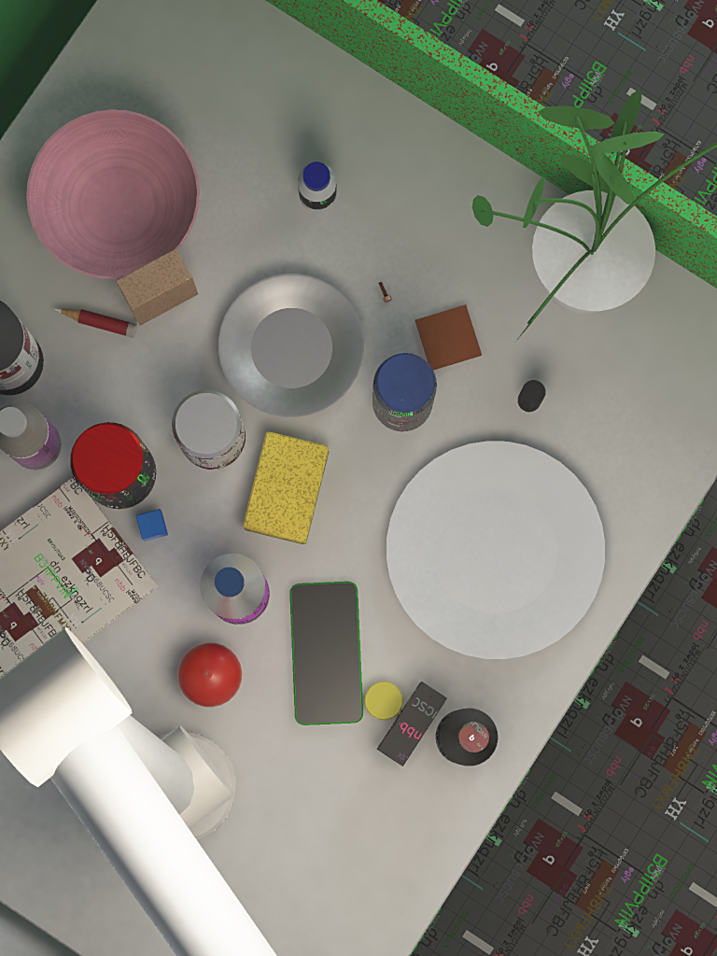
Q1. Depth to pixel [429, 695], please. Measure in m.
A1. 2.37 m

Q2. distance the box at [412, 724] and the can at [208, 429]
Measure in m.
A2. 0.38 m

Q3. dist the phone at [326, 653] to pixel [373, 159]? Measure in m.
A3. 0.56 m

